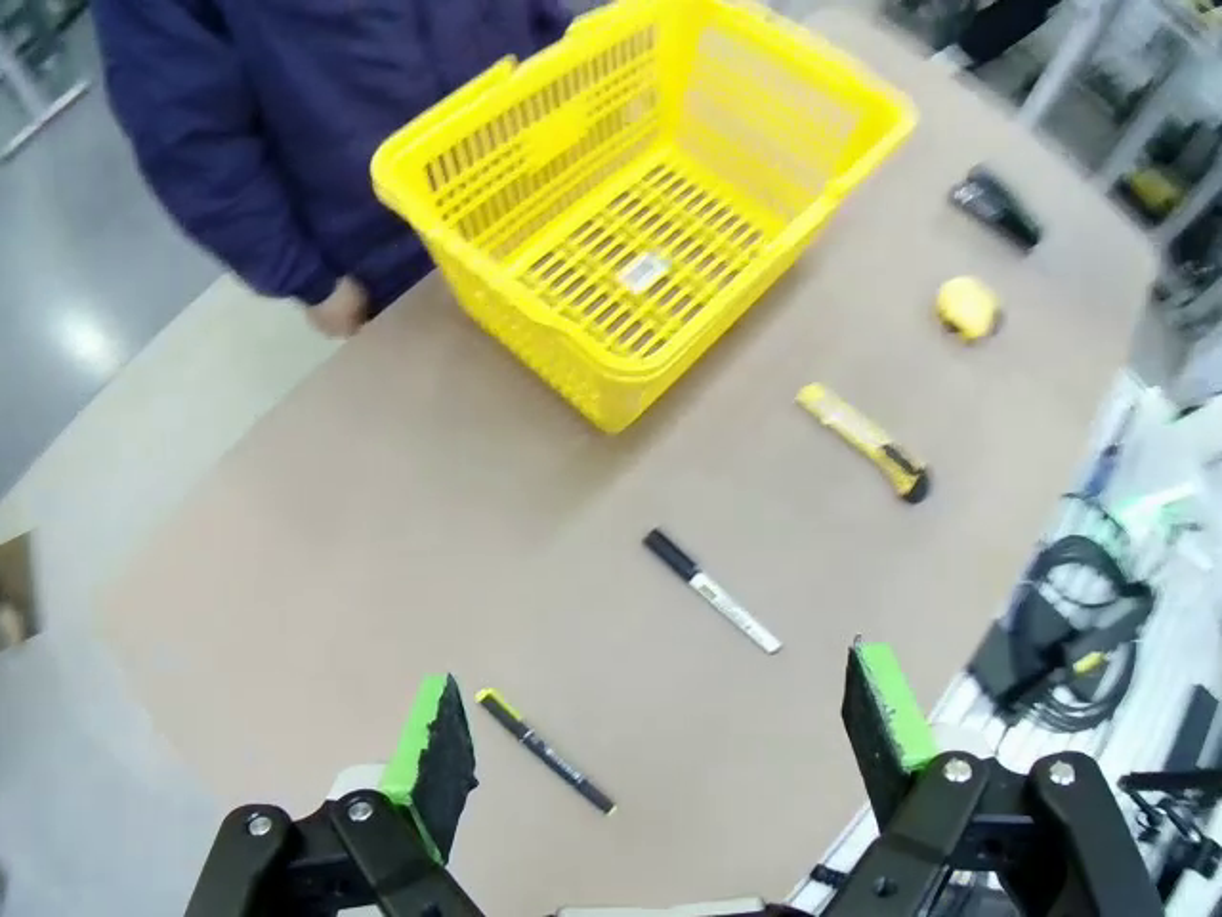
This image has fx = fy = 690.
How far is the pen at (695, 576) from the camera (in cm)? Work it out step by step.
Actual span ≈ 13.8 cm
Edges: (648, 533), (776, 650)
Apparent span = sqrt((776 - 648)^2 + (650 - 533)^2) = 173 px
Depth = focal length * actual span / apparent span = 690 * 13.8 / 173 = 55.0 cm
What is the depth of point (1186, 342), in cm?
178.4
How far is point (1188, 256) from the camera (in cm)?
174.1
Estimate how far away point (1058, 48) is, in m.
2.221
